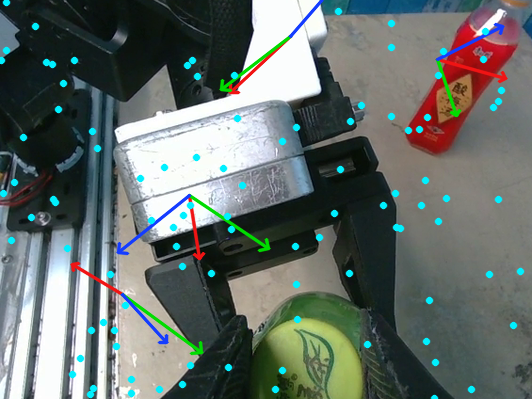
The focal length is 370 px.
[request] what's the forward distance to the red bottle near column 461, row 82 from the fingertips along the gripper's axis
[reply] About 34.9 centimetres.
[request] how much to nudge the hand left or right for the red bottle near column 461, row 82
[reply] 16.8 centimetres to the right.
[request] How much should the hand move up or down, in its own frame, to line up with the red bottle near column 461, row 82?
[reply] 0.9 centimetres up.
